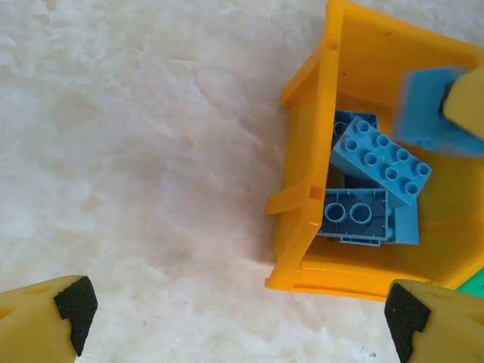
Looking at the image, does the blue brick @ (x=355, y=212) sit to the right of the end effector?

yes

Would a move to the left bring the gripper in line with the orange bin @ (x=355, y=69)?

no

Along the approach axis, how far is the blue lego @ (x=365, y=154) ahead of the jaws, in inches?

approximately 4.7 in

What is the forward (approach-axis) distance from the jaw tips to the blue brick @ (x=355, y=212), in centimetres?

approximately 10.8 cm

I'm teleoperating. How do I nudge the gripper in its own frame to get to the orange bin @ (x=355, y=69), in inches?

right: 3.5 in, up: 2.0 in, forward: 6.8 in

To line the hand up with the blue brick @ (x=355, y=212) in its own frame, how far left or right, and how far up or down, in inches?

right: 3.2 in, down: 1.4 in

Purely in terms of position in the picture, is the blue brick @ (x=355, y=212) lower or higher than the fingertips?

higher

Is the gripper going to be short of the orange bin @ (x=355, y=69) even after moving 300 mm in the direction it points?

no

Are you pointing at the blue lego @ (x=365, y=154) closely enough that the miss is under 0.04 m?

no

